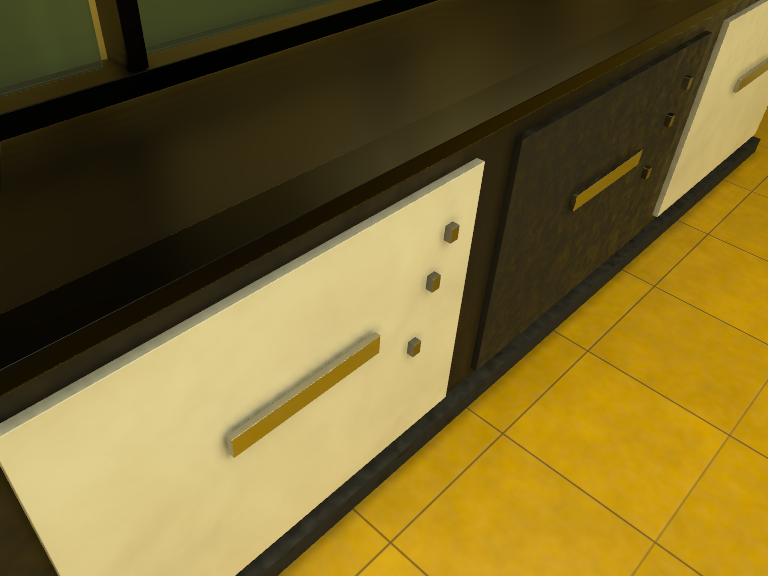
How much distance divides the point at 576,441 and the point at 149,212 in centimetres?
164.0

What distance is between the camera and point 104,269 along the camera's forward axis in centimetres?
100.7

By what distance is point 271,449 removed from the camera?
5.159 feet

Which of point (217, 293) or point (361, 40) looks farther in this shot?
point (361, 40)

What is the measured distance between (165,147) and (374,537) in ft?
4.080

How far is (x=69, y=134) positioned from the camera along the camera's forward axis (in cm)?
137.9

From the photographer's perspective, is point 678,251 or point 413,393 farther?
point 678,251

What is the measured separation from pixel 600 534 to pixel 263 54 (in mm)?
1627

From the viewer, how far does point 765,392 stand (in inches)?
98.02

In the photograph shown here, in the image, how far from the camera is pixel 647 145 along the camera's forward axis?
250.4 cm

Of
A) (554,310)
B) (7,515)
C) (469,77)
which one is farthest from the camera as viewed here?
(554,310)

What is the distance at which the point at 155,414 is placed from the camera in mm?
1217

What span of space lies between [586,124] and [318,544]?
4.714 feet

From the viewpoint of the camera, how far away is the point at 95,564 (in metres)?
1.298

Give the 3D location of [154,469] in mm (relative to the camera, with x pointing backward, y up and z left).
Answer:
(-1291, -341, 431)

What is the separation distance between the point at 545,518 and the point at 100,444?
54.57 inches

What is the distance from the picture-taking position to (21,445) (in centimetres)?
102.7

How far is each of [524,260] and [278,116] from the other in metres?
0.993

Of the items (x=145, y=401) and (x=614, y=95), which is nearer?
(x=145, y=401)

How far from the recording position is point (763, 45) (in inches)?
118.67

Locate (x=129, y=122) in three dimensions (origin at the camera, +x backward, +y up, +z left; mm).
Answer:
(-1429, 344, 530)

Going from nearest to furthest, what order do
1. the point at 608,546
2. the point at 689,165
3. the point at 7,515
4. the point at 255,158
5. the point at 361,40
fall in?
the point at 7,515, the point at 255,158, the point at 361,40, the point at 608,546, the point at 689,165

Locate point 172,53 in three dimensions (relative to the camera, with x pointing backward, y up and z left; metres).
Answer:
(-1.486, 0.508, 0.458)
